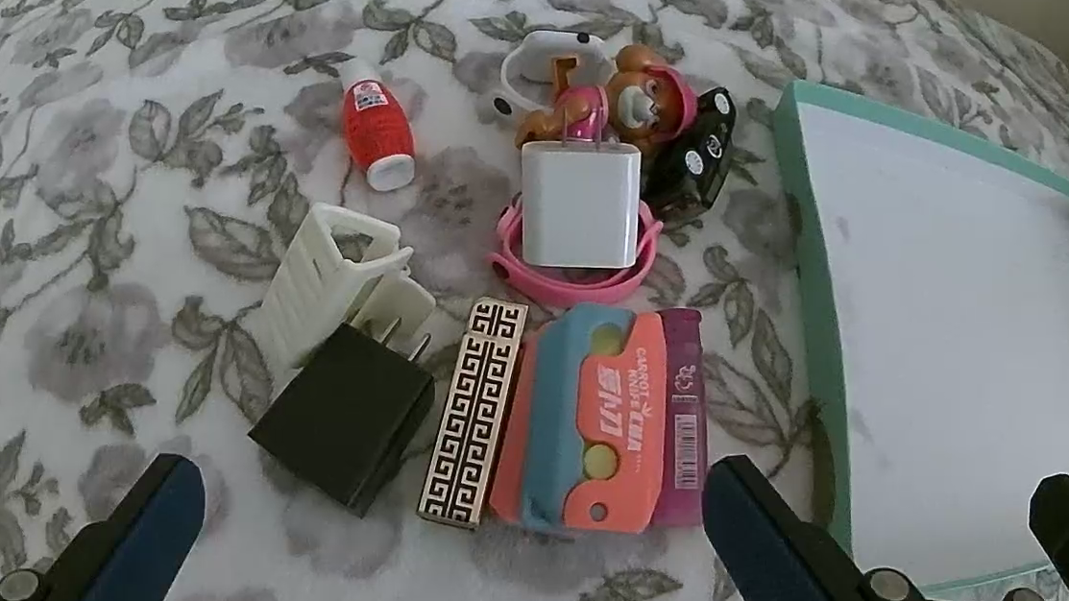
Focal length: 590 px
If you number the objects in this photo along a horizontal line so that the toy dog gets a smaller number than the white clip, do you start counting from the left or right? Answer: Right
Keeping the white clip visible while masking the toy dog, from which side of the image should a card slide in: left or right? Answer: Right
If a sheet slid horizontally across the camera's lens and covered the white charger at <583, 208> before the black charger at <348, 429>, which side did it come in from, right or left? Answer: Right
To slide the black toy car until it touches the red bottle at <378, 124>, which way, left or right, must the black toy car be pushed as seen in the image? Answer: Left
